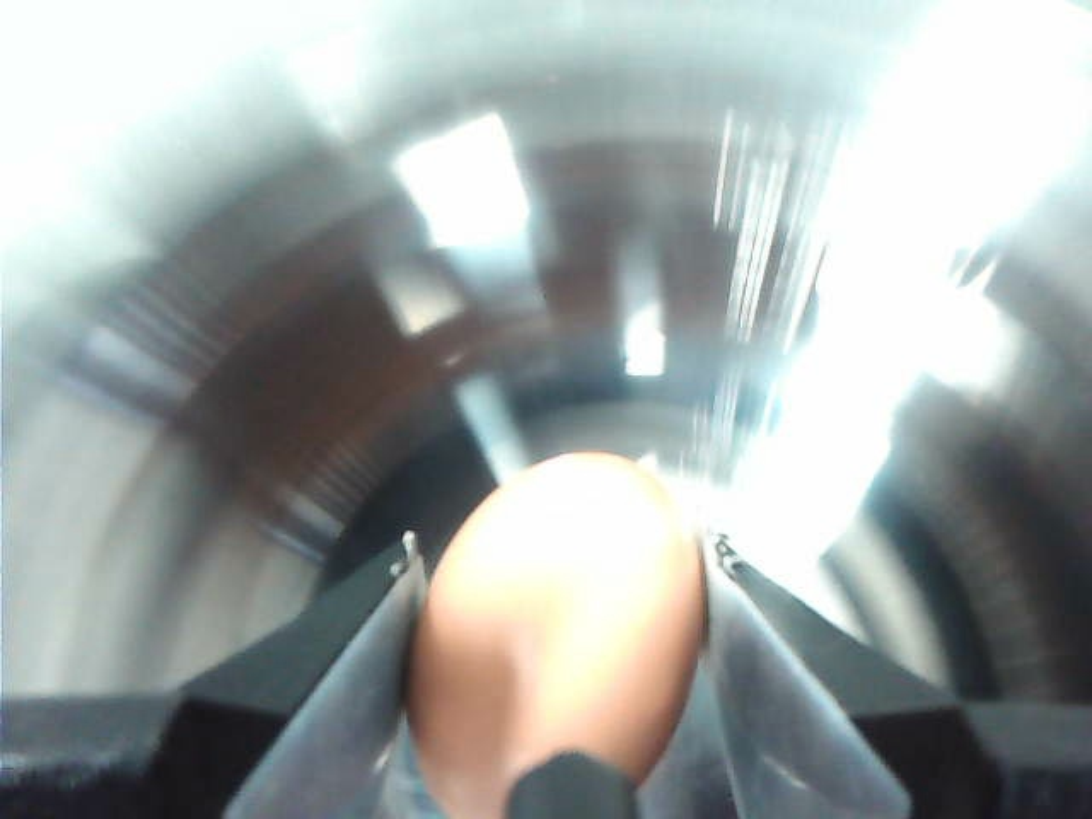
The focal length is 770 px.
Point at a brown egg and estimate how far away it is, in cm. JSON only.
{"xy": [558, 638], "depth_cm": 10.3}
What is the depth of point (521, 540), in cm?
11.4
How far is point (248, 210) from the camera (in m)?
0.17
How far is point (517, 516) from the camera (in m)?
0.12
